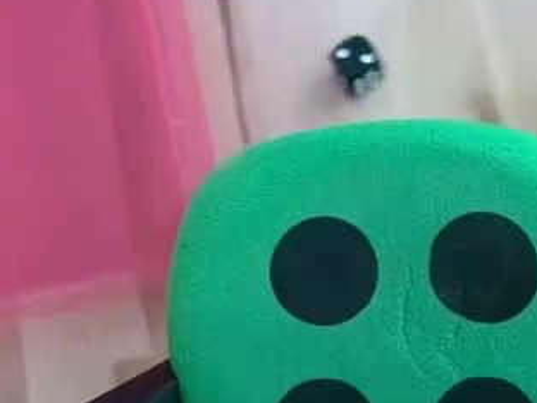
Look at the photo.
Operator: Scrolling through this picture from its lower end, which of the tiny black die at (358, 66) or the green die at (403, 324) do you come across first?
A: the green die B: the tiny black die
Robot: A: the green die
Operator: Suppose a fan blew on the green die at (403, 324) from the side that faces away from the centre of the picture. Which way would it get pushed, right or left?
A: right B: left
Robot: B: left
